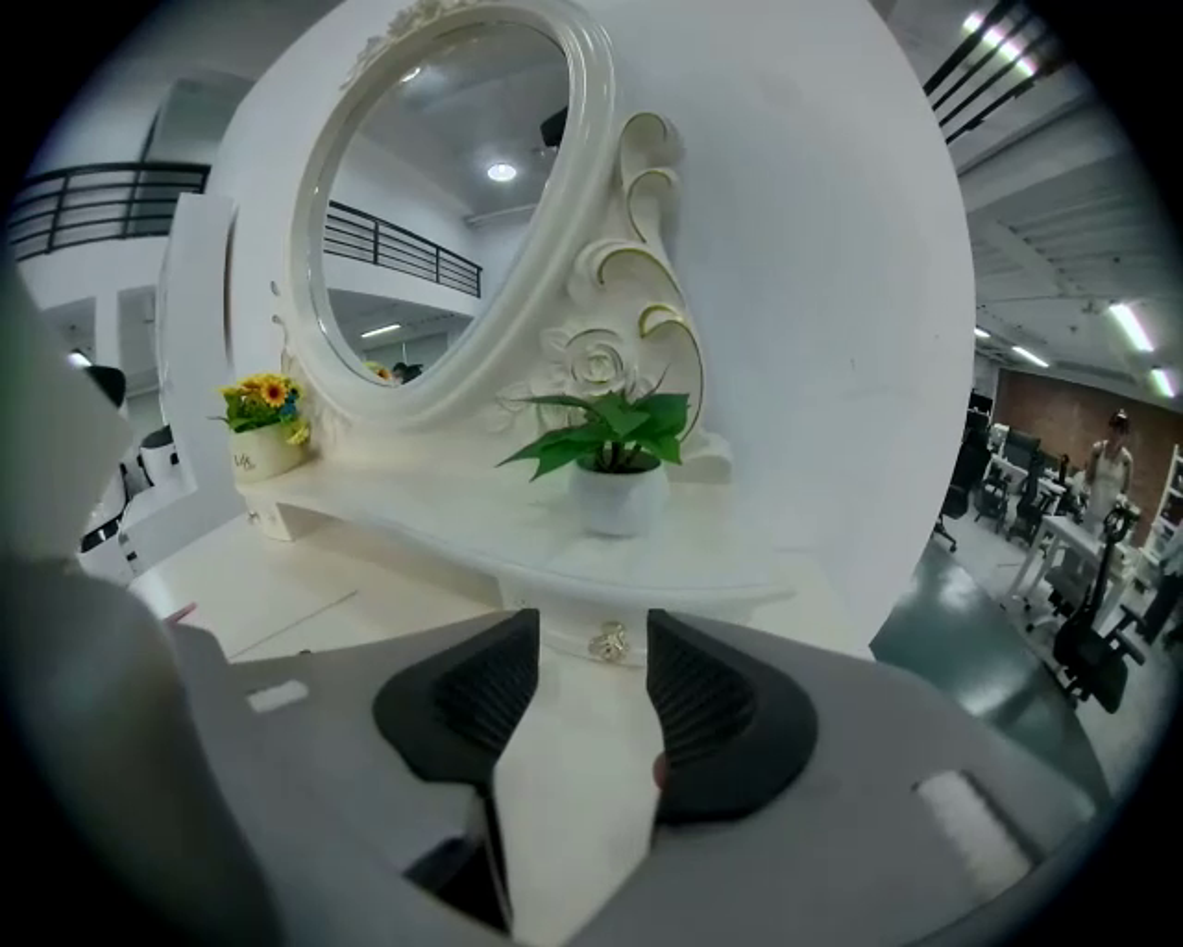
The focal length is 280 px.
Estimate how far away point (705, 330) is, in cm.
20.4
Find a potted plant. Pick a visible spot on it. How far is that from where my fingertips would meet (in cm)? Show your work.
Where the fingertips would meet: at (574, 603), depth ≈ 10.7 cm
Potted plant: at (621, 439), depth ≈ 12.9 cm
Ahead = object depth − fingertip depth = 12.9 − 10.7 = 2.2 cm
Right of the fingertips ≈ 2.1 cm
Down from the fingertips ≈ -6.9 cm
Distance = √(ahead² + right² + down²) = √(2.2² + 2.1² + (-6.9)²) = 7.5 cm
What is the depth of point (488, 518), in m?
0.19
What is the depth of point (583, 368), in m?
0.21
